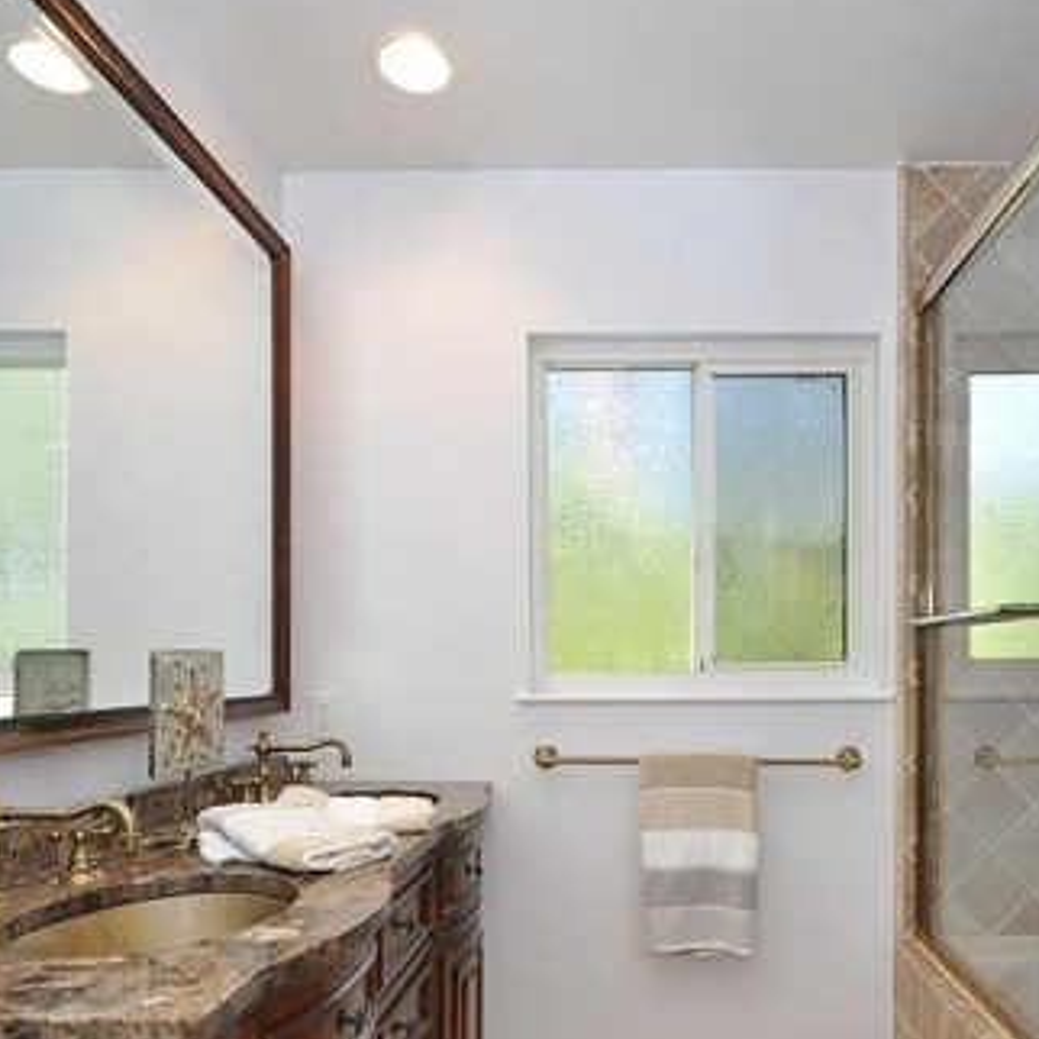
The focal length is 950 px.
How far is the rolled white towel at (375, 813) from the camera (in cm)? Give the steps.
Edges: (328, 809), (436, 809)
Real size: about 20.1 cm
Size in the image = 436 - 328 = 108 px
Distance from the camera = focal length * real size / size in the image = 950 * 20.1 / 108 = 176.8 cm
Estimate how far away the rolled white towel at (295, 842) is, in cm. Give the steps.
Edges: (196, 832), (395, 843)
Real size: about 31.0 cm
Size in the image = sqrt((395 - 196)^2 + (843 - 832)^2) = 199 px
Distance from the camera = focal length * real size / size in the image = 950 * 31.0 / 199 = 148.0 cm
